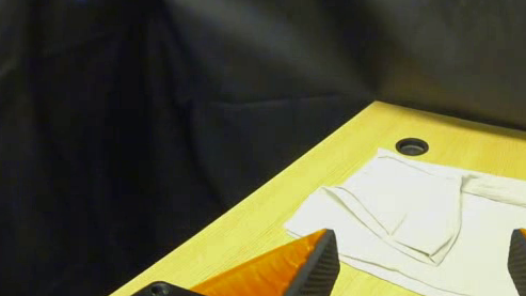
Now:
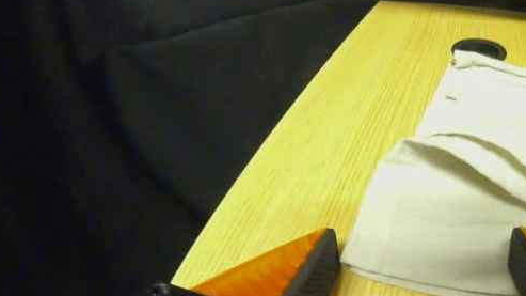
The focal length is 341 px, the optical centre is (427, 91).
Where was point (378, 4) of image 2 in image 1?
[372, 104]
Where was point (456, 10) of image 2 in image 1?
[421, 114]
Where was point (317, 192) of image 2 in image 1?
[291, 198]
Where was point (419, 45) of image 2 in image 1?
[382, 137]
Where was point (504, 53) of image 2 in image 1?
[426, 150]
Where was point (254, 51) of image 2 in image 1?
[290, 121]
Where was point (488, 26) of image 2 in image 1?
[432, 129]
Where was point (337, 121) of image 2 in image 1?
[315, 170]
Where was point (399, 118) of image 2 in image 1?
[344, 174]
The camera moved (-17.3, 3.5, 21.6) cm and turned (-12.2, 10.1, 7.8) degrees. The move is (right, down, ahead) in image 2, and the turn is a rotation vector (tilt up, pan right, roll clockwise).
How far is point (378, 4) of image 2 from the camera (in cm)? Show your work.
Same point in image 1: (372, 104)
Lens distortion: too large to triangulate
Depth ~ 42.2 cm
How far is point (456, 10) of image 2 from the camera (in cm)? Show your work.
Same point in image 1: (421, 114)
Lens distortion: too large to triangulate
Depth ~ 41.4 cm
